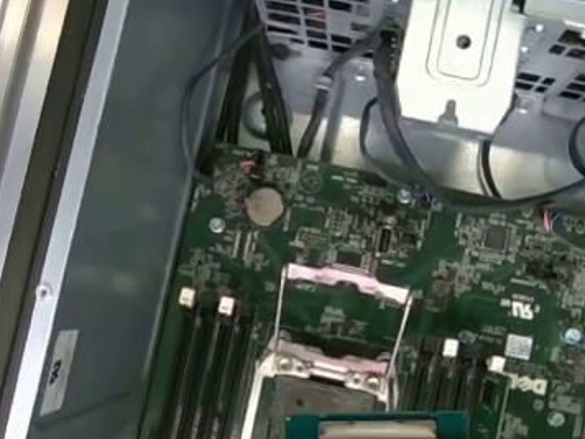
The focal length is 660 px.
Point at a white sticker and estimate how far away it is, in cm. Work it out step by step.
Pixel: (56, 390)
Edges: (48, 413), (66, 331)
Span in pixels = √((66 − 48)² + (413 − 331)²) = 84 px
Actual span ≈ 3.0 cm
Distance from the camera = focal length × actual span / span in pixels = 660 × 3.0 / 84 = 23.6 cm
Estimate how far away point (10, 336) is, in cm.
19.6
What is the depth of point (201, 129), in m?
0.346
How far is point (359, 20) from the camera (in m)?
0.312
